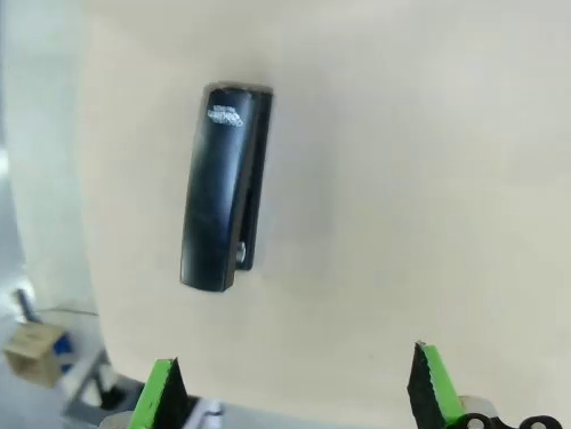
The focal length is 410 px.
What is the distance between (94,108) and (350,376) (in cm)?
26.8

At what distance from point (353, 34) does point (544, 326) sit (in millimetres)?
232

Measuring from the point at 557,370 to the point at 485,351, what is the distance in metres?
0.071

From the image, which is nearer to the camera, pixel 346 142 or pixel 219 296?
pixel 346 142

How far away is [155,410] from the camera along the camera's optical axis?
105mm

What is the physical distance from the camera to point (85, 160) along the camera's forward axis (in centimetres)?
27.5

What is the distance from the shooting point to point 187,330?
30.3 cm

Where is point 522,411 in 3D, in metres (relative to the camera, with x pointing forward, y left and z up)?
(0.272, -0.196, -0.156)

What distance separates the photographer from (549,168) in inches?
8.59

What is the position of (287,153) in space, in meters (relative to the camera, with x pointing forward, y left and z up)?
(0.247, -0.001, 0.036)

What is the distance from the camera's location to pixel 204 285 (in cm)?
22.5

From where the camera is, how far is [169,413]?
4.44 inches

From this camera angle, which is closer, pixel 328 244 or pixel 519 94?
pixel 519 94

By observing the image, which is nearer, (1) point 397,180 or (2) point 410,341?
(1) point 397,180

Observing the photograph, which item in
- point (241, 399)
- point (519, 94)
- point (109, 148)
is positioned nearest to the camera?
point (519, 94)

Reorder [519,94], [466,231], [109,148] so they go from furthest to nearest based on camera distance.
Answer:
[109,148]
[466,231]
[519,94]

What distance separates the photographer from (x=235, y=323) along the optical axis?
292 mm

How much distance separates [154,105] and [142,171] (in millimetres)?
46

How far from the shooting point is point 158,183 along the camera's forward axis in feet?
0.884

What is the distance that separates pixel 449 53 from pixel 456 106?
0.103ft

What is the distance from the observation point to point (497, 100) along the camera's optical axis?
0.214 meters

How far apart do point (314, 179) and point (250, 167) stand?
4.4cm

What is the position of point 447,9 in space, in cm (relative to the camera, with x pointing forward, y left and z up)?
(20.5, -9.3, 11.7)
